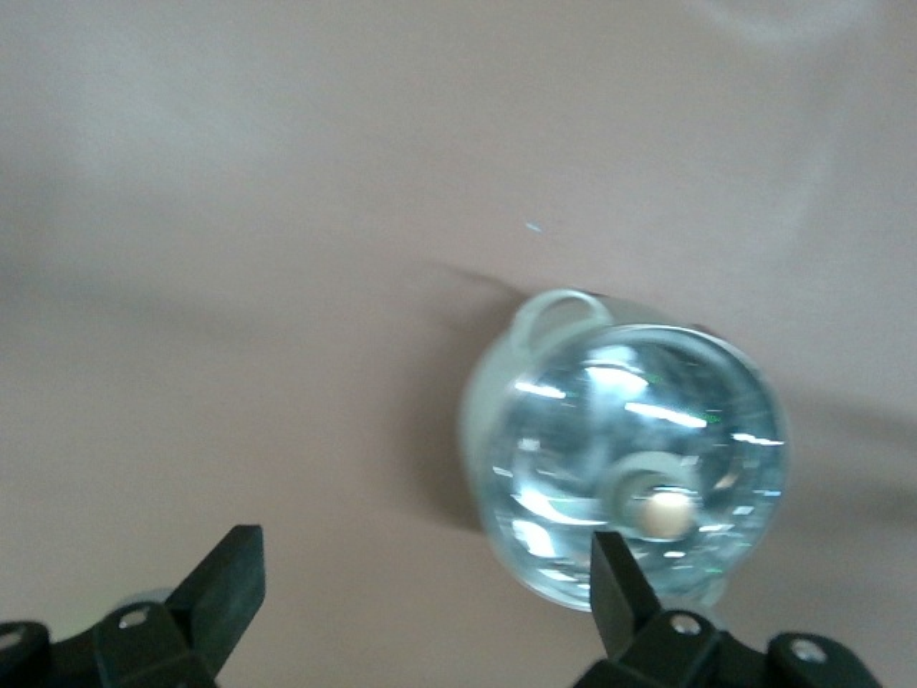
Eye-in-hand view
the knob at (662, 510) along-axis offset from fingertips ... 21 centimetres
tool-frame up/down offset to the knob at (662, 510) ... Down: 7 centimetres
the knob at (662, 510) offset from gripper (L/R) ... Right: 15 centimetres
